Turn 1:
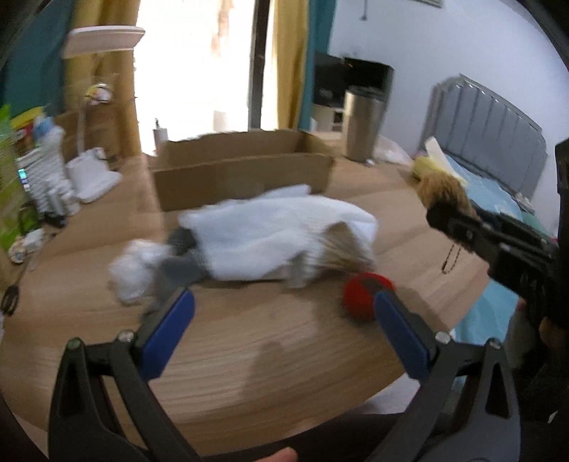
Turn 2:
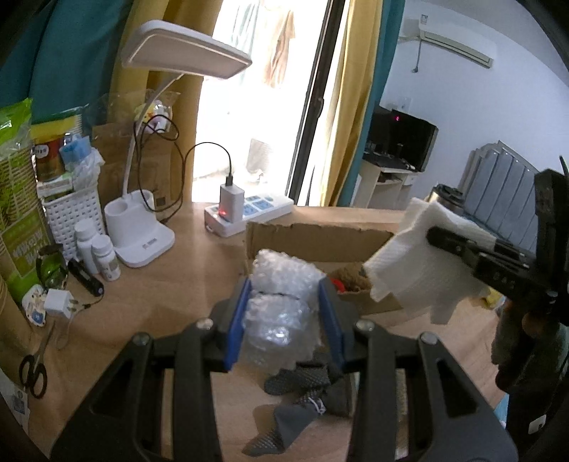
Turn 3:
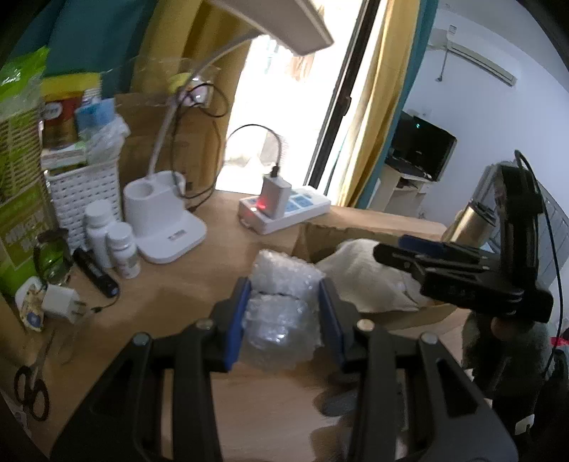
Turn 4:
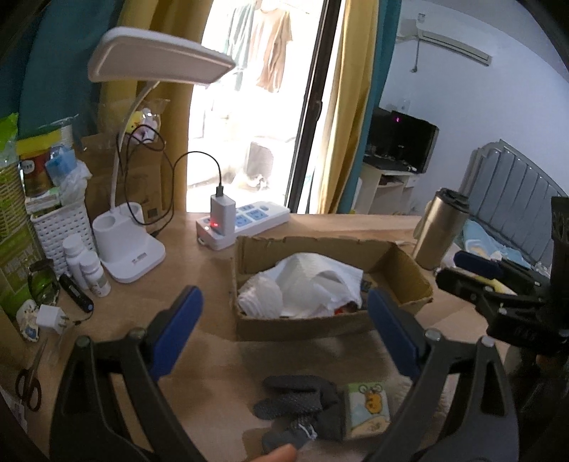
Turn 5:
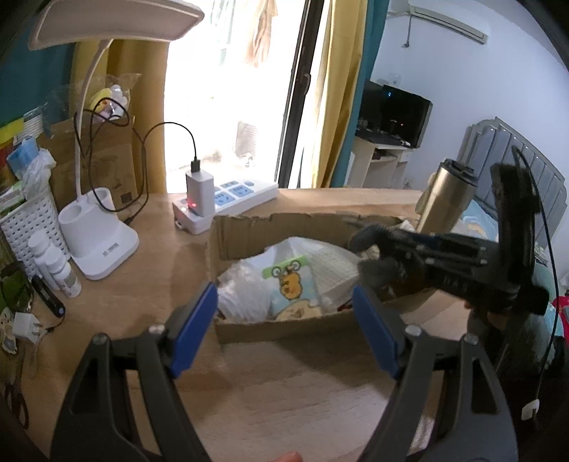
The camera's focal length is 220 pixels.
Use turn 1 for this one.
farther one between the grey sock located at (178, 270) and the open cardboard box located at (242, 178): The open cardboard box.
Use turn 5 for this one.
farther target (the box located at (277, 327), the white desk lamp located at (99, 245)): The white desk lamp.
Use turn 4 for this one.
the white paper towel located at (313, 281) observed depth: 9.6 in.
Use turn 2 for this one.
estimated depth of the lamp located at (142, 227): 11.7 in.
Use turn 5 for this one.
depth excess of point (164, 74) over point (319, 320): 5.5 in.
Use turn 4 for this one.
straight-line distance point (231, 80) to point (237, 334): 59.0 in.
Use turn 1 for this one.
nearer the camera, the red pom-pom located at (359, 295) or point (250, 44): The red pom-pom located at (359, 295).
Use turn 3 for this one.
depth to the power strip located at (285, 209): 13.4 in.
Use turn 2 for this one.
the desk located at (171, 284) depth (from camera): 10.4 in.
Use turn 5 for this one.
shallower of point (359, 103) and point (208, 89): Point (359, 103).
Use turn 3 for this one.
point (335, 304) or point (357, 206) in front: Point (335, 304).
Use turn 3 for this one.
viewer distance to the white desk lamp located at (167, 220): 10.4 in.
